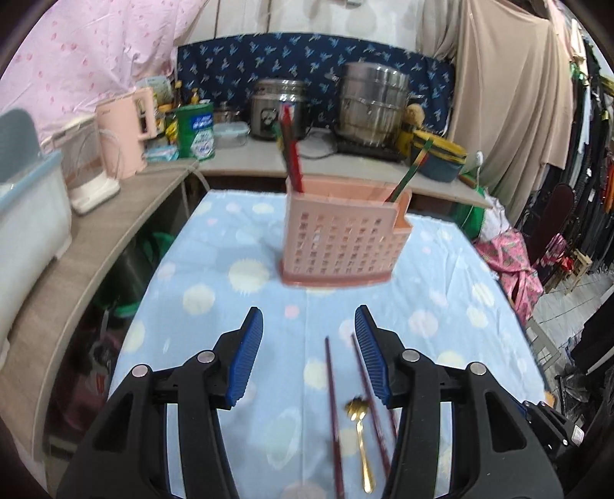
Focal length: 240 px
range to the gold spoon @ [361, 434] (cm): 19.3
the surface at [347, 372] vs the surface at [130, 208] farther: surface at [130, 208]
depth at the surface at [251, 418] (cm): 19.7
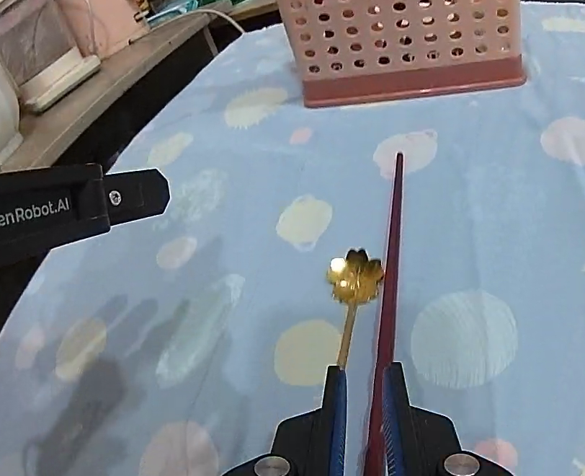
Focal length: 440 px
range to the pink perforated utensil caddy @ [396, 16] (cm): 29.2
the gold flower-shaped spoon @ [356, 276] vs the surface at [539, 31] farther: surface at [539, 31]
depth at the dark red chopstick @ [393, 247] (cm): 22.5
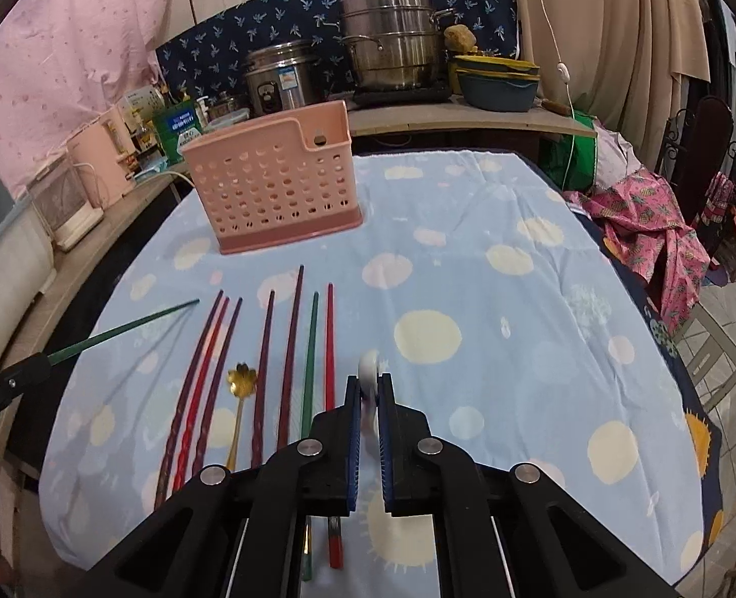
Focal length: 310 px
range to the rice cooker @ [278, 79] (cm): 75.2
the holder @ [271, 190] vs the blue dotted tablecloth @ [494, 322] farther: holder
depth at the gold flower spoon @ [240, 403] (cm): 22.3
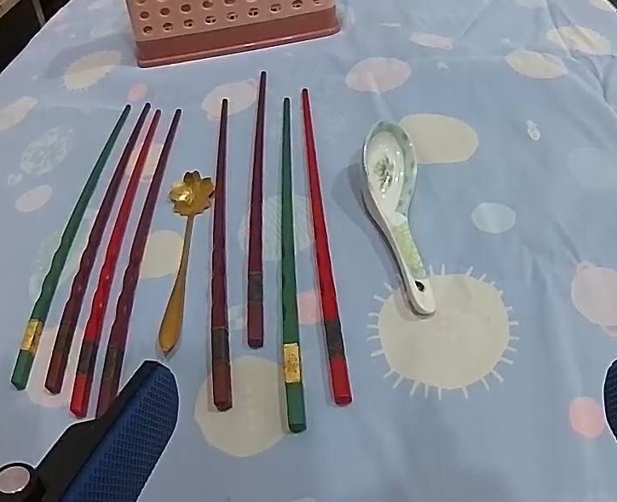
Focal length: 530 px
range to the white ceramic spoon @ [397, 209] (cm): 28.1
the blue spotted tablecloth @ [604, 260] vs the gold flower-bowl spoon @ [182, 260] farther: gold flower-bowl spoon
depth at the surface at [88, 302] (cm): 27.1
